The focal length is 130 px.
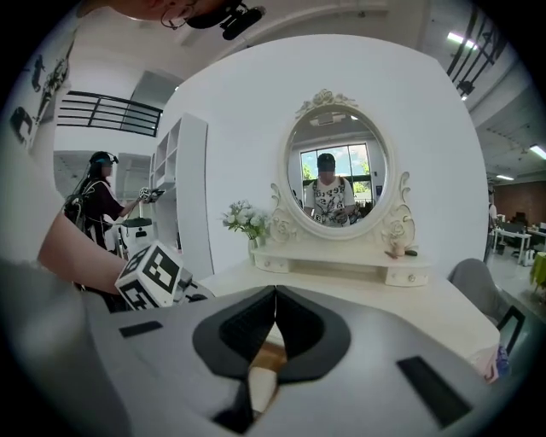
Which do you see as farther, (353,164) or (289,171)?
(289,171)

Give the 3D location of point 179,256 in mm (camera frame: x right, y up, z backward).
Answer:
(-687, -262, -784)

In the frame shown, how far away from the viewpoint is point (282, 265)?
0.520 meters

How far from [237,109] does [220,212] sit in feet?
2.498

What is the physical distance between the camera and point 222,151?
2.745 ft

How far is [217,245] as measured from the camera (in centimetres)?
94.2

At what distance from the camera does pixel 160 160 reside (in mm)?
1103

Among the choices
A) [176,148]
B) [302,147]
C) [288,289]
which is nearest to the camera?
[288,289]

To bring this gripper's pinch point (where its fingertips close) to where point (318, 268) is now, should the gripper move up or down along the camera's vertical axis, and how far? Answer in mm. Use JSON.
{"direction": "down", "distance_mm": 163}

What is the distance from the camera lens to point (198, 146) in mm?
891

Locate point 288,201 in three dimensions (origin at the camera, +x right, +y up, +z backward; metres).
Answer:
(0.063, 0.084, -0.593)

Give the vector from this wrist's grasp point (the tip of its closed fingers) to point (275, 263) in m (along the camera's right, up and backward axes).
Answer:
(0.006, -0.131, -0.426)

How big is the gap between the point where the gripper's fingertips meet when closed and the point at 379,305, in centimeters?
38.9

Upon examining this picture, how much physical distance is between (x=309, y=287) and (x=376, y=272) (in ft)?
0.942

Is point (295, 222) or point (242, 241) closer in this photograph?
point (295, 222)

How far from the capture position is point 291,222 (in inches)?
23.55

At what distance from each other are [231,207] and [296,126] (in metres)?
0.518

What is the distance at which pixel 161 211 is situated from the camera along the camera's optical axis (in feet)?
3.794

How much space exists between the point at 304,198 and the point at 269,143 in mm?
363

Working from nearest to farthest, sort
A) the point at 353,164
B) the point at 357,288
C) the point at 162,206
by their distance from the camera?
the point at 357,288 → the point at 353,164 → the point at 162,206

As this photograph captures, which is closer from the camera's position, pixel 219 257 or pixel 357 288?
pixel 357 288

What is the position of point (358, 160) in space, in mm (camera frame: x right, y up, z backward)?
(355, 252, -465)

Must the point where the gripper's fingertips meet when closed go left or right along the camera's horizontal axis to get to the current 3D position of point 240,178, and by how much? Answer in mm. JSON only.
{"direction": "left", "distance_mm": 211}

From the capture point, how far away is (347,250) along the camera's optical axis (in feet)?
1.583

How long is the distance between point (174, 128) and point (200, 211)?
83.4cm

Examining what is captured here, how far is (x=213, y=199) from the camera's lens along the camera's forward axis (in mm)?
916

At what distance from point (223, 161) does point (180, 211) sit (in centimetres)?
47.3
